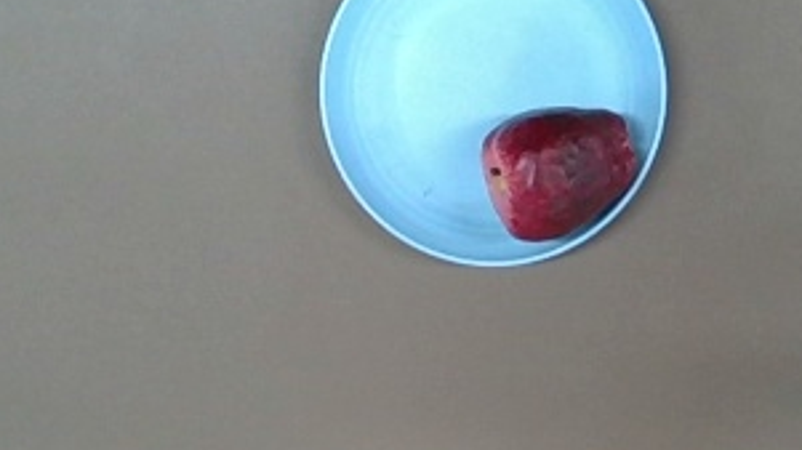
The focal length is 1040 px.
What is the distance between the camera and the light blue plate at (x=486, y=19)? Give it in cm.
Roughly 59.7 centimeters.

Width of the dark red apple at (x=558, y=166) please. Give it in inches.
I'd say 3.3 inches.

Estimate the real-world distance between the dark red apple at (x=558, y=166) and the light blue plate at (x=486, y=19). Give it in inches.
The distance is about 4.0 inches.

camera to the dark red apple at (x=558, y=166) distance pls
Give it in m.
I'd estimate 0.567 meters.

